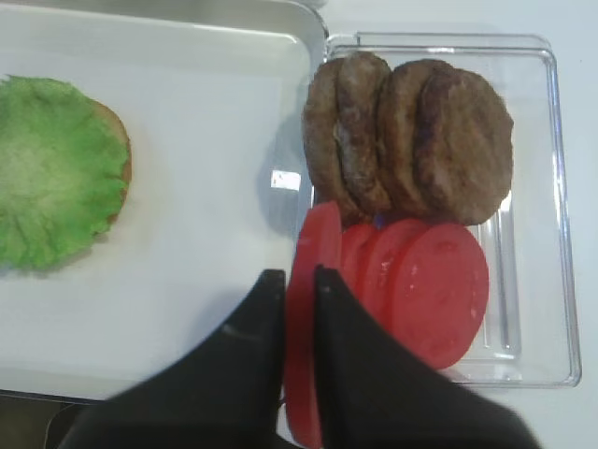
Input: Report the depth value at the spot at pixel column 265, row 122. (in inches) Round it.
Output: 12 in
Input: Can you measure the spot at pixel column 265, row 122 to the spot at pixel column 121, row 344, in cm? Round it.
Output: 17 cm
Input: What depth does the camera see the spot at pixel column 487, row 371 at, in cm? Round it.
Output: 29 cm
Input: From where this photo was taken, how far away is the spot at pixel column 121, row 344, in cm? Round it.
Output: 28 cm
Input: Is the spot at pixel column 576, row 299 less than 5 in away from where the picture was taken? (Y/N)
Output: N
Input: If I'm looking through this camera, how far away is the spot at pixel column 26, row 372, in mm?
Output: 275 mm
